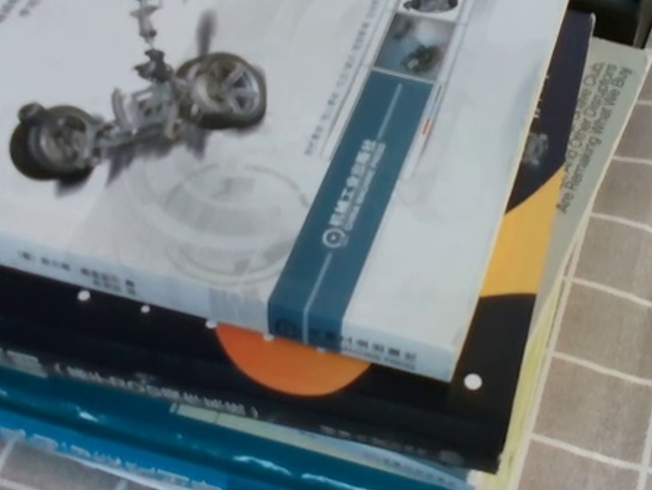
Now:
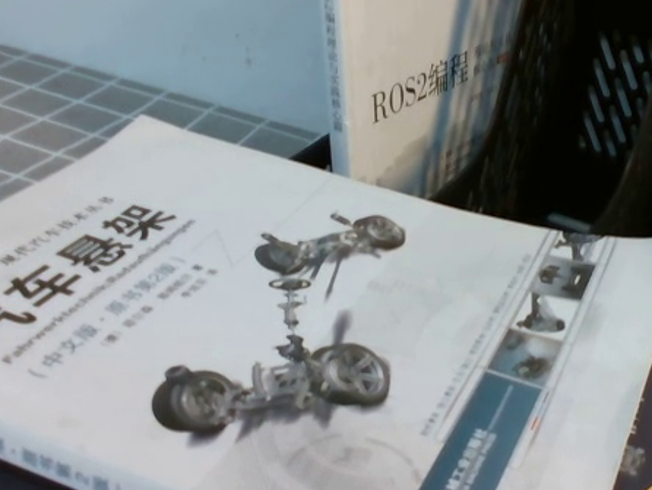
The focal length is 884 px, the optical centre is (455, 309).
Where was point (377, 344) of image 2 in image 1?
[249, 49]
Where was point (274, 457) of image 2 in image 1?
[149, 198]
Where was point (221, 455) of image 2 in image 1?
[93, 202]
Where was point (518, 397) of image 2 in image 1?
[407, 97]
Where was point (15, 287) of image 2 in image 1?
out of view
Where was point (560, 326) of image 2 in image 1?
[452, 3]
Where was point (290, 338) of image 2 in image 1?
[149, 54]
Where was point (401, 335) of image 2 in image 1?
[274, 36]
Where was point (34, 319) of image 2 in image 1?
out of view
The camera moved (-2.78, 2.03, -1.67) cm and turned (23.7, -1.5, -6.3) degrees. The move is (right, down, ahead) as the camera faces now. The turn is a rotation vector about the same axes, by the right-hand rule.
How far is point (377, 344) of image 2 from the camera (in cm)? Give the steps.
Match in image 1: (249, 49)
Lens distortion: small
With the camera's turn undone = (249, 49) rotated by (-23.7, 1.5, 6.3) degrees = (289, 403)
Parallax in x = 289 - 377 = -88 px
Pixels from centre = 289 - 455 = -166 px
Depth = (focal length * move right - pixels from centre * move ahead) / parallax = (884 * (-2.78) - (-166) * (-1.67)) / (-88) = (-2457.52 - 277.22) / (-88) = -2734.74 / (-88) = 31.1 cm
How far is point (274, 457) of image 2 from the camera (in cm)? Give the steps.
Match in image 1: (149, 198)
Lens distortion: small
With the camera's turn undone = (149, 198) rotated by (-23.7, 1.5, 6.3) degrees = (161, 537)
Parallax in x = 161 - 274 = -113 px
Pixels from centre = 161 - 455 = -294 px
Depth = (focal length * move right - pixels from centre * move ahead) / parallax = (884 * (-2.78) - (-294) * (-1.67)) / (-113) = (-2457.52 - 490.98) / (-113) = -2948.5 / (-113) = 26.1 cm
